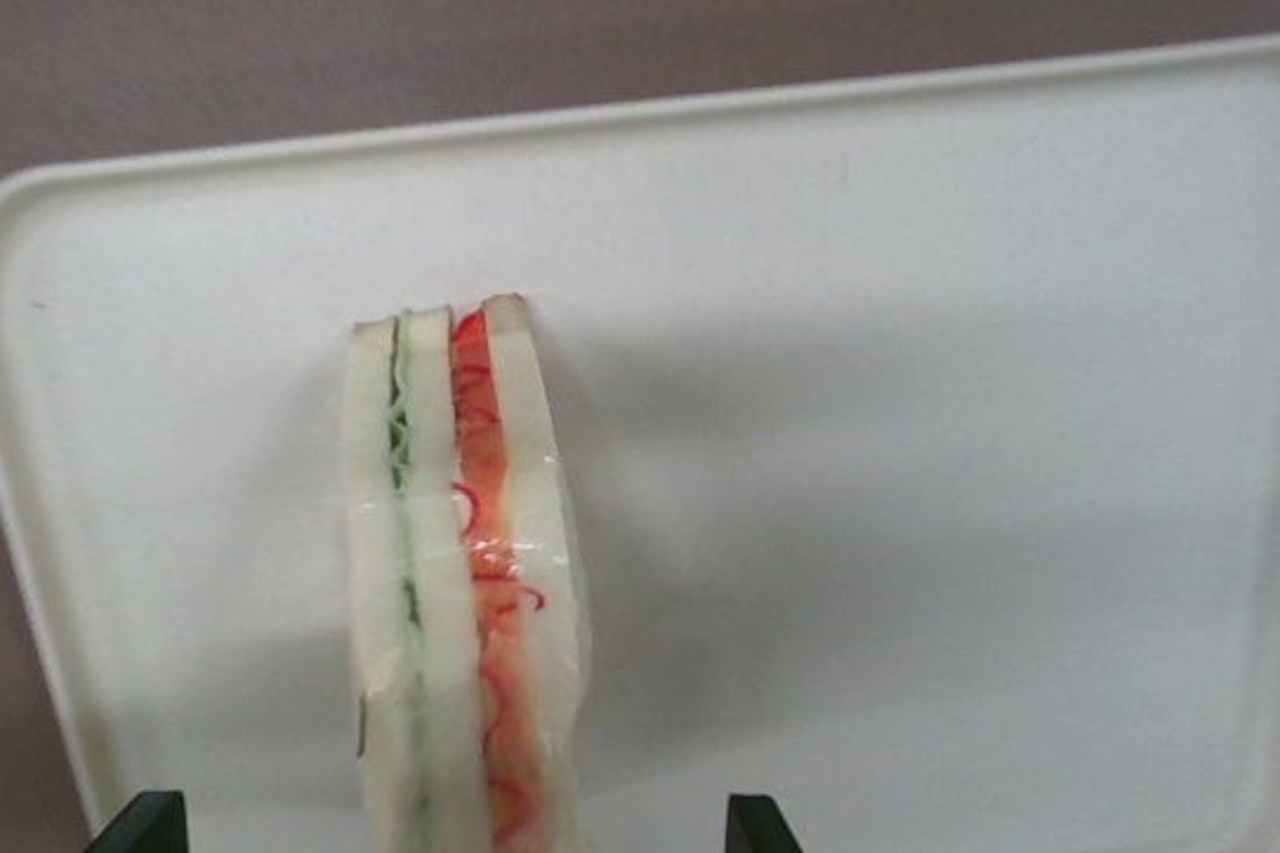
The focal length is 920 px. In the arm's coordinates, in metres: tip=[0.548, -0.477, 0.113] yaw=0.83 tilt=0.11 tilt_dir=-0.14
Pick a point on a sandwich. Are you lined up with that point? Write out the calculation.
Sandwich: pixel (467, 618)
Spot straight below the gripper: (464, 768)
Gap right in the picture ≈ 0.002 m
Gap up in the picture ≈ 0.025 m
Picture right, in the arm's axes = (cos(yaw), sin(yaw)) = (cos(0.83), sin(0.83)) = (0.675, 0.738)
Picture up, in the arm's axes = (-sin(yaw), cos(yaw)) = (-0.738, 0.675)
Move = gap right × picture right + gap up × picture up = 0.002 × (0.675, 0.738) + 0.025 × (-0.738, 0.675) = (-0.017, 0.018) m
Goal = tip + move = (0.548, -0.477) + (-0.017, 0.018) = (0.531, -0.459) m
Distance to move = √((-0.017)² + 0.018²) = 0.025 m
Lined up (within 0.02 m)? 0.025 ≥ 0.02, so no
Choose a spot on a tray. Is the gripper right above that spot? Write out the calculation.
Tray: pixel (904, 406)
Spot straight below the gripper: (464, 768)
Gap right in the picture ≈ 0.128 m
Gap up in the picture ≈ 0.053 m
Picture right, in the arm's axes = (cos(yaw), sin(yaw)) = (cos(0.83), sin(0.83)) = (0.675, 0.738)
Picture up, in the arm's axes = (-sin(yaw), cos(yaw)) = (-0.738, 0.675)
Move = gap right × picture right + gap up × picture up = 0.128 × (0.675, 0.738) + 0.053 × (-0.738, 0.675) = (0.047, 0.130) m
Goal = tip + move = (0.548, -0.477) + (0.047, 0.130) = (0.595, -0.347) m
Distance to move = √(0.047² + 0.130²) = 0.138 m
Lined up (within 0.02 m)? 0.138 ≥ 0.02, so no
